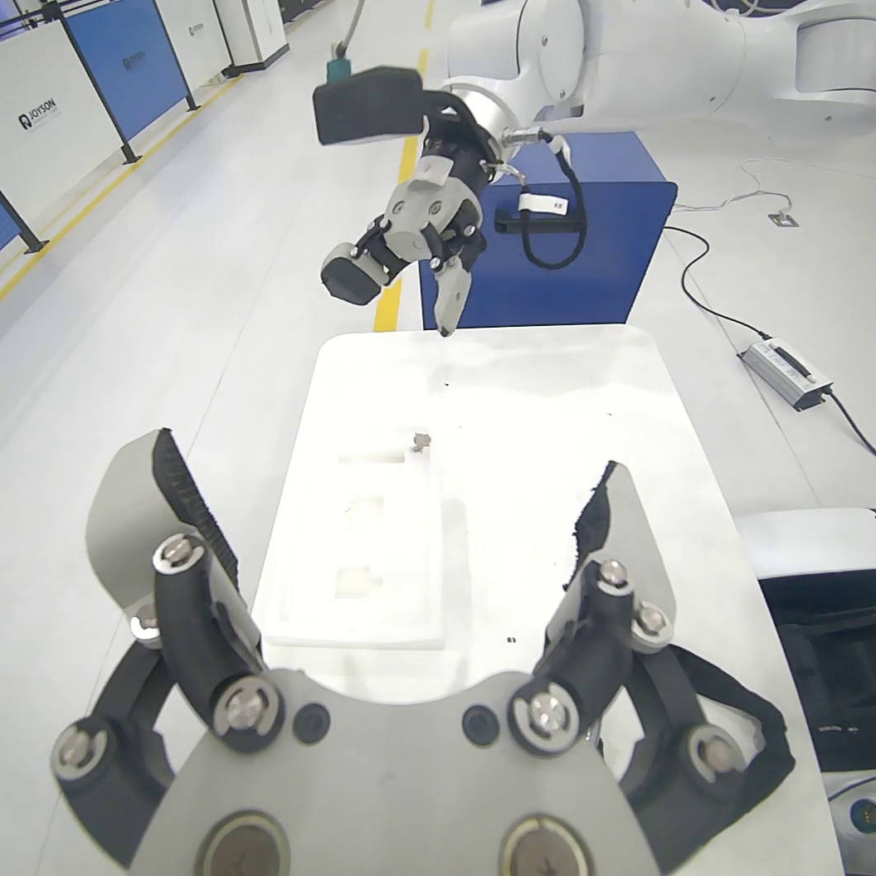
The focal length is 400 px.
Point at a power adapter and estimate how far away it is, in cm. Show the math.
Location: (800, 384)
Opposite edges: (755, 343), (821, 402)
Size in pixels = √((821 - 755)² + (402 - 343)²) = 89 px
Physical size ≈ 28.2 cm
Distance = focal length × physical size / size in pixels = 400 × 28.2 / 89 = 126.7 cm
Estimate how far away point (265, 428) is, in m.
1.431
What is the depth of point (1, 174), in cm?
228.0
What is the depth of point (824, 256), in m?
1.694
